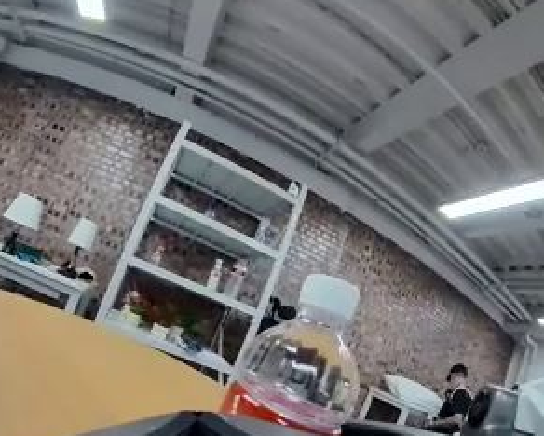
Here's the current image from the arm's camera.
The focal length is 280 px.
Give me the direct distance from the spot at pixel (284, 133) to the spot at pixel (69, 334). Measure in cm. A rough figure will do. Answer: I'd say 236 centimetres.
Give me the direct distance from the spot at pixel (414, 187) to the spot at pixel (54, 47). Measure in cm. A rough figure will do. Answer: I'd say 395 centimetres.
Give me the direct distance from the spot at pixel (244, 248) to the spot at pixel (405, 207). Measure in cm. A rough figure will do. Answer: I'd say 179 centimetres.
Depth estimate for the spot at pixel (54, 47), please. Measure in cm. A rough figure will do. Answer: I'd say 202 centimetres.
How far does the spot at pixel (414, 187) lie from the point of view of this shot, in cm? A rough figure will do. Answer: 319 centimetres.
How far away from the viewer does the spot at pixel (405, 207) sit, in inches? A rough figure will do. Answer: 113 inches.
